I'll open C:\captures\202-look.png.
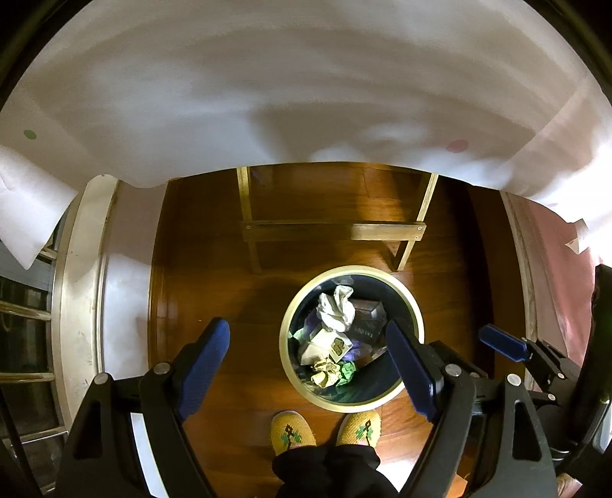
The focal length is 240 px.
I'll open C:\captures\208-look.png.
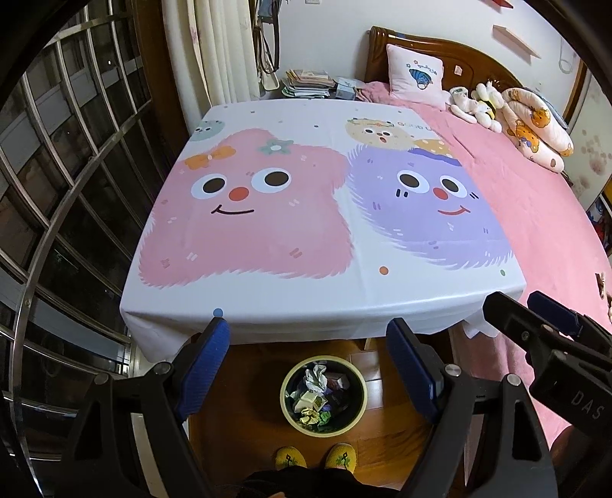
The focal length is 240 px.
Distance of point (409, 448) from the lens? The z-distance from the camera to point (409, 448) is 631 mm.
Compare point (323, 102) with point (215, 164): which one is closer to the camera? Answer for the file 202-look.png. Comparing point (323, 102) with point (215, 164), the nearer to the camera is point (323, 102).
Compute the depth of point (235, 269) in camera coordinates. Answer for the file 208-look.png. Point (235, 269) has a depth from the camera of 293 mm.
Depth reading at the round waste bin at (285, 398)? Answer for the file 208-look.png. Measured from the camera, the round waste bin at (285, 398) is 563 mm away.
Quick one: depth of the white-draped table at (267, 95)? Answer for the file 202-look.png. The range from the camera to the white-draped table at (267, 95) is 67 mm.
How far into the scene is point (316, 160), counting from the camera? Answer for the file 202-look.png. Point (316, 160) is at a depth of 111 mm.
